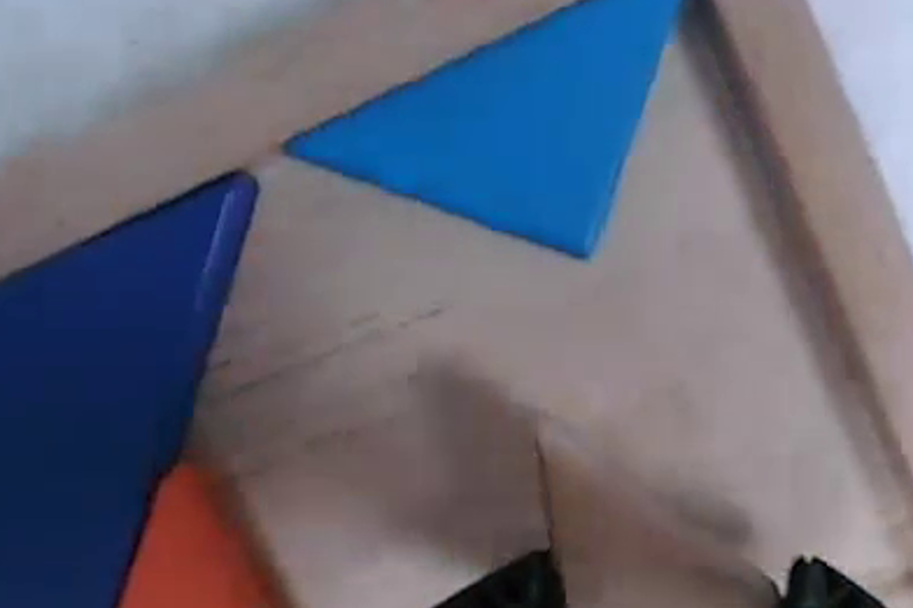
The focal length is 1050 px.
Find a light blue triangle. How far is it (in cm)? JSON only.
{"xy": [522, 115], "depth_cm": 12.8}
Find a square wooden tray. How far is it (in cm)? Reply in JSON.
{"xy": [907, 371], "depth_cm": 14.3}
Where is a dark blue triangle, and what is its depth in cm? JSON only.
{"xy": [45, 420], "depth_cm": 12.4}
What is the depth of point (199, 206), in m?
0.123
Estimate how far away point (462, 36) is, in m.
0.126
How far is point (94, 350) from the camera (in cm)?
12.4
